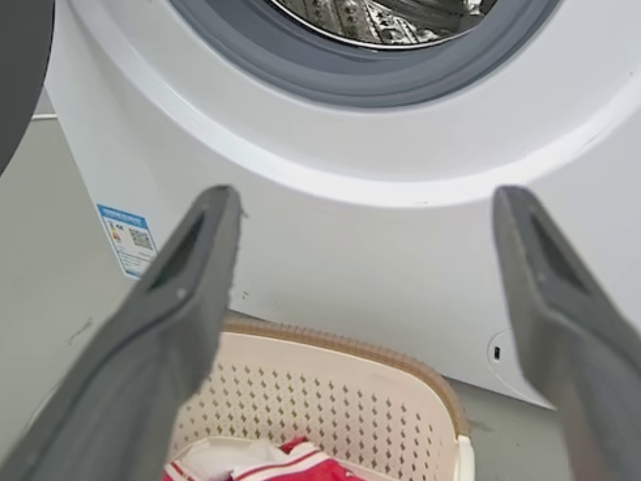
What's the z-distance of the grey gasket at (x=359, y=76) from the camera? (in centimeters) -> 47 cm
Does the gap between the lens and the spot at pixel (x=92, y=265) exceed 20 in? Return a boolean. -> True
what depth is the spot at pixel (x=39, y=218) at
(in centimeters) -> 97 cm
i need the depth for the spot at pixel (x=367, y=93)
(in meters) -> 0.47 m
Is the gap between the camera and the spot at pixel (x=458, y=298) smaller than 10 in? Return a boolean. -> False
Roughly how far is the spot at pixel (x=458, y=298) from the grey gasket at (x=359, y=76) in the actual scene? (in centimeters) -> 21 cm
